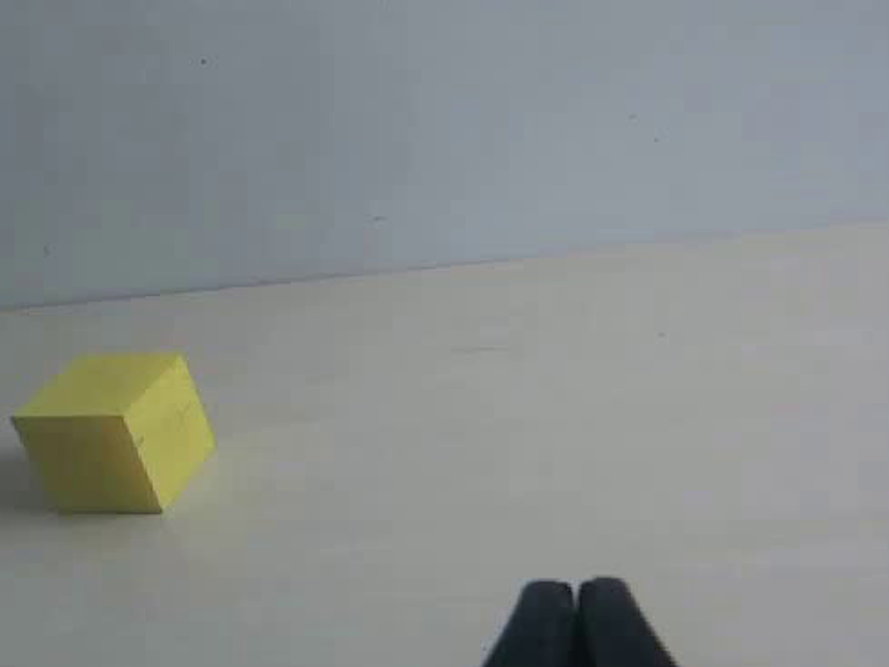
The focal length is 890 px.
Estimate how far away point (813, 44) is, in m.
0.62
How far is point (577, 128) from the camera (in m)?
0.64
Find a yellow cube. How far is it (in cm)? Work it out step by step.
Pixel: (119, 435)
Edges: (112, 355), (112, 513)
Size in the image = 513 - 355 = 158 px
True size: about 8.1 cm
Depth = focal length * true size / size in the image = 890 * 8.1 / 158 = 45.6 cm
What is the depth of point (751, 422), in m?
0.48
